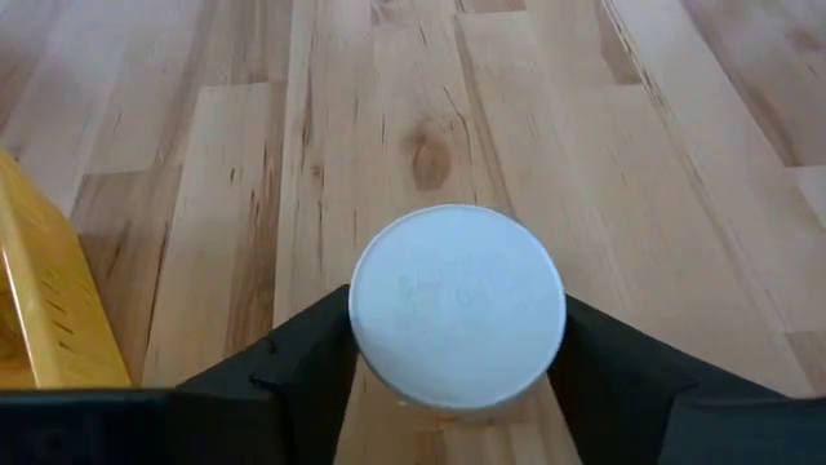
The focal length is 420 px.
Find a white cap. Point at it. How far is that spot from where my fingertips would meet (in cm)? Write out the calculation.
Where the fingertips would meet: pixel (454, 309), depth ≈ 11.0 cm
White cap: pixel (457, 292), depth ≈ 8.5 cm
Ahead = object depth - fingertip depth = 8.5 - 11.0 = -2.5 cm
Right of the fingertips ≈ -0.2 cm
Down from the fingertips ≈ -0.8 cm
Total distance = √(ahead² + right² + down²) = √((-2.5)² + (-0.2)² + (-0.8)²) = 2.6 cm
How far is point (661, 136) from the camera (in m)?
0.186
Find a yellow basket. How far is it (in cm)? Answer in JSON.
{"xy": [58, 348], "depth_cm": 9.3}
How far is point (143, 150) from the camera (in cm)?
18.5
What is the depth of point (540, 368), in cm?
7.8
